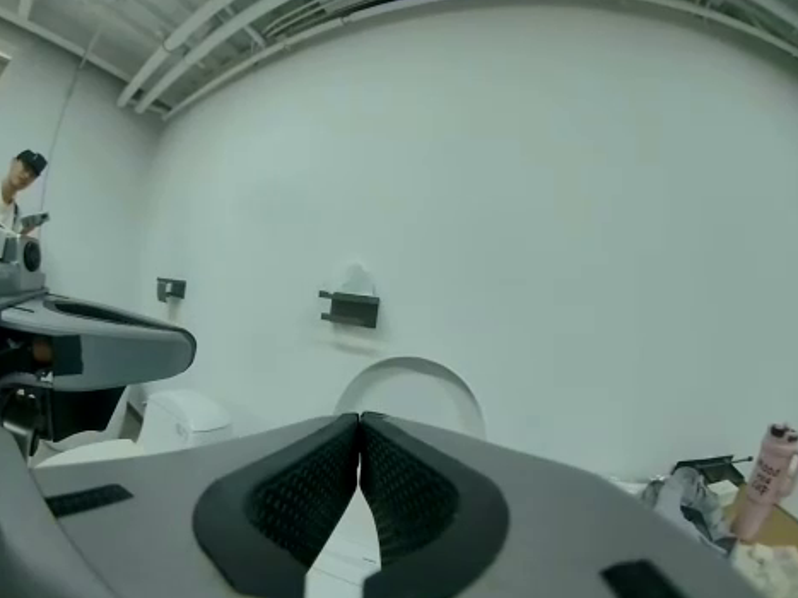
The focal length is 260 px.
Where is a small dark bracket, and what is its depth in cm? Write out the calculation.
Position in the image: (356, 310)
Edges: (330, 307), (376, 312)
Span in the image = √((376 − 330)² + (312 − 307)²) = 46 px
Actual span ≈ 15.3 cm
Distance = focal length × actual span / span in the image = 260 × 15.3 / 46 = 86.5 cm
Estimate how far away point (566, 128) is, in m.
0.635
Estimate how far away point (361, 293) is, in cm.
79.3
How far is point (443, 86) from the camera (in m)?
0.830
